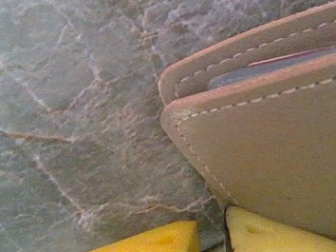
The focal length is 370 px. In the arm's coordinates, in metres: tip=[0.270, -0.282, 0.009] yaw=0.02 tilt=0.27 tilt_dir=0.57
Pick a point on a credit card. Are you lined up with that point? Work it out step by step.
Credit card: pixel (286, 61)
Going straight down, the gripper lands at: (209, 226)
Offset right in the picture ≈ 0.013 m
Offset up in the picture ≈ 0.045 m
Picture right, in the arm's axes = (cos(yaw), sin(yaw)) = (cos(0.02), sin(0.02)) = (1.000, 0.020)
Picture up, in the arm's axes = (-sin(yaw), cos(yaw)) = (-0.020, 1.000)
Move = offset right × picture right + offset up × picture up = 0.013 × (1.000, 0.020) + 0.045 × (-0.020, 1.000) = (0.012, 0.045) m
Goal = tip + move = (0.270, -0.282) + (0.012, 0.045) = (0.282, -0.237) m
Length of the move = √(0.012² + 0.045²) = 0.047 m
Lined up (within 0.02 m)? 0.047 ≥ 0.02, so no
